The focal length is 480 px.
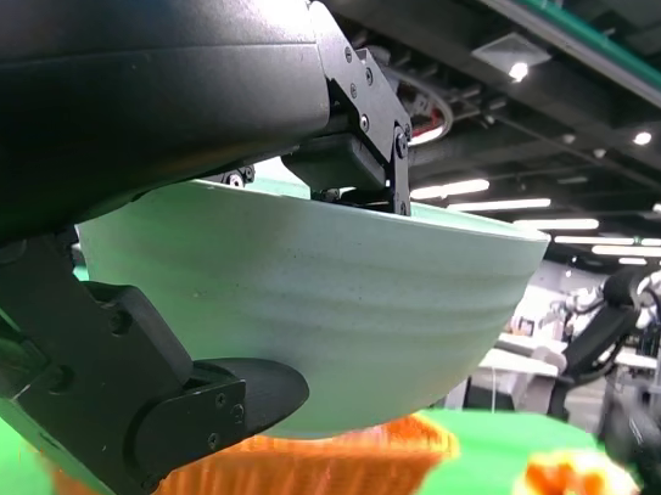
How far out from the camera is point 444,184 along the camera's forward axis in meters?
6.20

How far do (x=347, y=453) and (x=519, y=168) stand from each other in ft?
20.19

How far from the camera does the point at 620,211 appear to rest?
587.5 centimetres

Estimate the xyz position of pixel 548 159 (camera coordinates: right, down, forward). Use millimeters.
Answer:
(2589, -1041, 5590)

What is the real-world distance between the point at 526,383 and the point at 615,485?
1.60 metres

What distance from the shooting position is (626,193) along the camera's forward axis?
5.97m

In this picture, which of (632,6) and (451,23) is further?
(451,23)

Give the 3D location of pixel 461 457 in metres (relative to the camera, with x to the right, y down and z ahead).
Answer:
(0.160, 0.256, 0.566)

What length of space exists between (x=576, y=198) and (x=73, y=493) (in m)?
6.65

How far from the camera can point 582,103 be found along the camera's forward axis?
14.997 feet

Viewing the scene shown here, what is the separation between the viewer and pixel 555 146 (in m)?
5.21

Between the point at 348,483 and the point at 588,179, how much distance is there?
653.2 cm

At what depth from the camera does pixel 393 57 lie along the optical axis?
4.52m

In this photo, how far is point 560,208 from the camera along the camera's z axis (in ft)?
19.81

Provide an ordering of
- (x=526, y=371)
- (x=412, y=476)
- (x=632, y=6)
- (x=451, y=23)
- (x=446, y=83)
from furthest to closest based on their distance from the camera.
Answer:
(x=446, y=83)
(x=451, y=23)
(x=632, y=6)
(x=526, y=371)
(x=412, y=476)

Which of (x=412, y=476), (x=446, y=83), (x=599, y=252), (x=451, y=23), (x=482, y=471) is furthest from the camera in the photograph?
(x=599, y=252)

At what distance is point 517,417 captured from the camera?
81.0cm

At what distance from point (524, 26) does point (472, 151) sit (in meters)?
2.13

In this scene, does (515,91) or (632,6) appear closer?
(632,6)

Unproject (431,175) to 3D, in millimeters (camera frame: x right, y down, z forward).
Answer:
(1304, -924, 6131)

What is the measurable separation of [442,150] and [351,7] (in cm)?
237.8

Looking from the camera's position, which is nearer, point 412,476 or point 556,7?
point 412,476

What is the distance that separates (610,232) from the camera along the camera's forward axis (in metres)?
5.99
